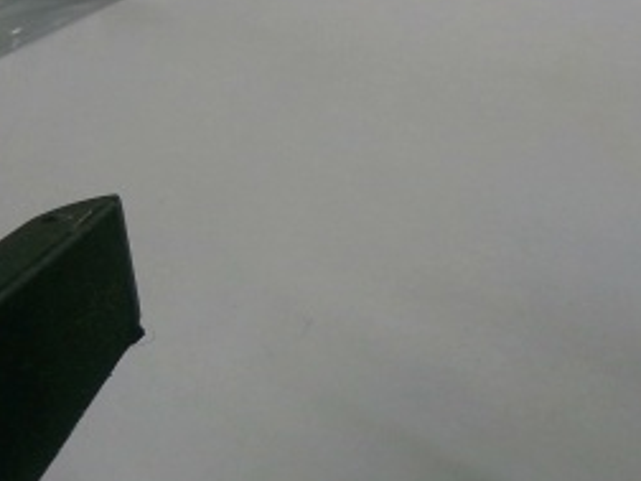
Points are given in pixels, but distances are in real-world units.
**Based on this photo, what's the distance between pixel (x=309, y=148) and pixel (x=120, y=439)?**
5.8 inches

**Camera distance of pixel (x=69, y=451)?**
6.6 inches

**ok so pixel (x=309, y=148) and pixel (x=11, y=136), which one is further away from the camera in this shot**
pixel (x=11, y=136)

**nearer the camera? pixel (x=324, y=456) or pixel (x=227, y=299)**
pixel (x=324, y=456)

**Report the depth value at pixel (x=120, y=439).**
6.6 inches

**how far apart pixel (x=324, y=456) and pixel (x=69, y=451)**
3.0 inches

